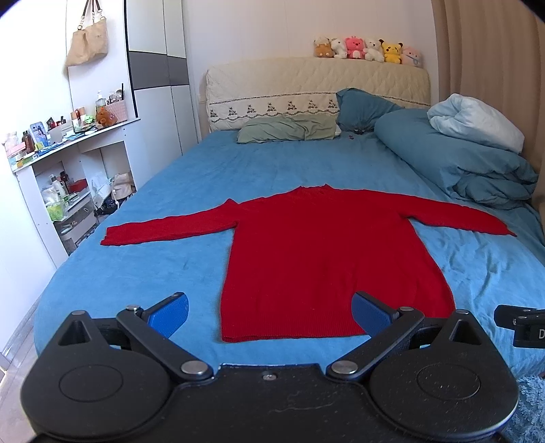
From the lens, the blue bed sheet at <146, 273> is about 0.52 metres away.
As far as I can tell, point <295, 92> is 1.66 metres from the camera.
Behind the red long-sleeved sweater at <327, 256>, at a greater camera distance, sits point <208, 195>, by 0.34 metres.
Between the cream headboard at <317, 82> and point <253, 224>, the greater distance from the camera belongs to the cream headboard at <317, 82>.
The Euclidean distance from the red long-sleeved sweater at <327, 256> to the blue bed sheet at <146, 273> measures 0.40 metres.
